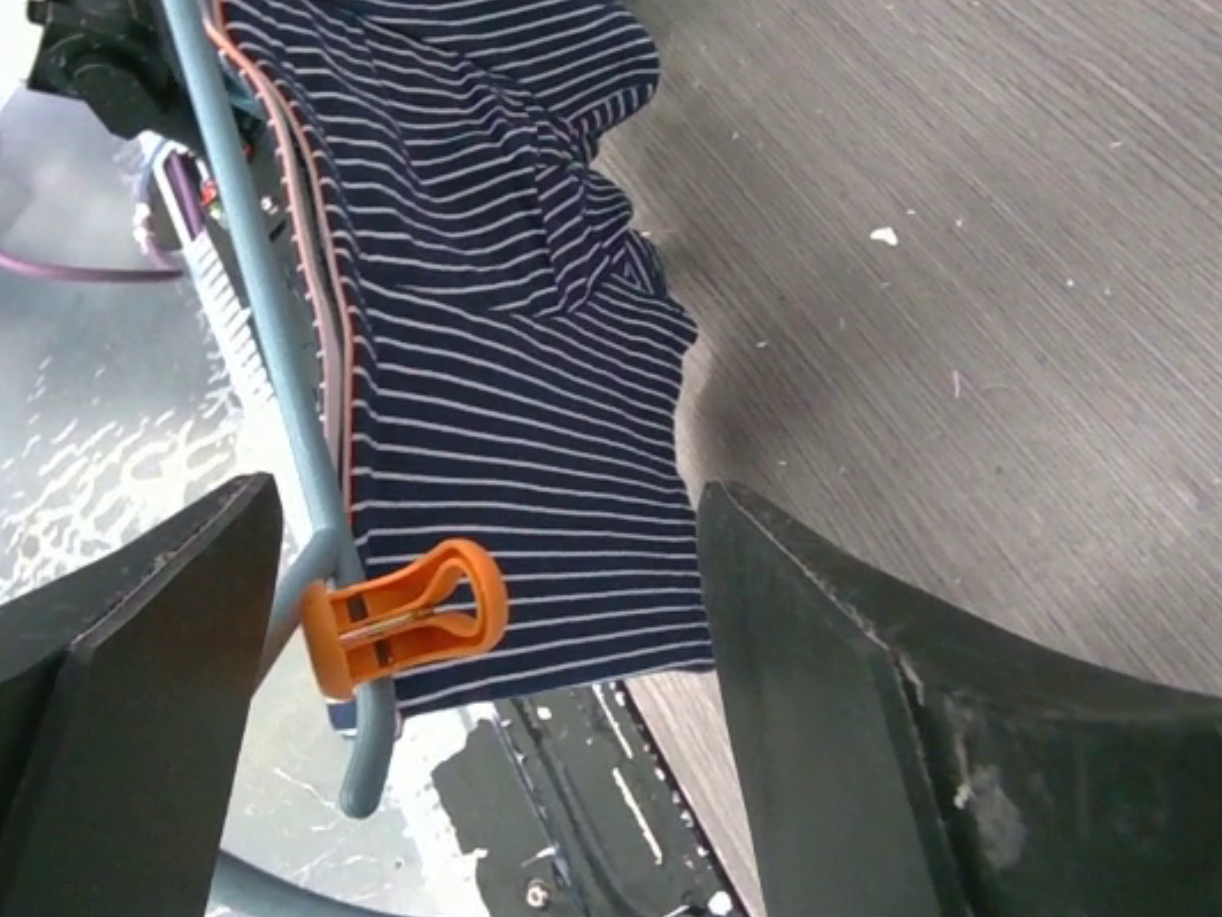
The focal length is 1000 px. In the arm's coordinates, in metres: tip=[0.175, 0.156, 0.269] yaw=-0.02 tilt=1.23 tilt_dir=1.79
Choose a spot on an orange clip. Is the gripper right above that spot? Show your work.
Orange clip: pixel (405, 619)
Spot straight below the gripper: (889, 598)
Offset right in the image ≈ -0.019 m
Offset up in the image ≈ -0.016 m
Image right, in the arm's axes = (cos(yaw), sin(yaw)) = (cos(-0.02), sin(-0.02)) = (1.000, -0.020)
Image up, in the arm's axes = (-sin(yaw), cos(yaw)) = (0.020, 1.000)
Move = offset right · image right + offset up · image up = -0.019 · (1.000, -0.020) + (-0.016) · (0.020, 1.000) = (-0.019, -0.016) m
Target = tip + move = (0.175, 0.156) + (-0.019, -0.016) = (0.156, 0.140) m
Length of the move = √((-0.019)² + (-0.016)²) = 0.025 m
Lined up (within 0.02 m)? 0.025 ≥ 0.02, so no
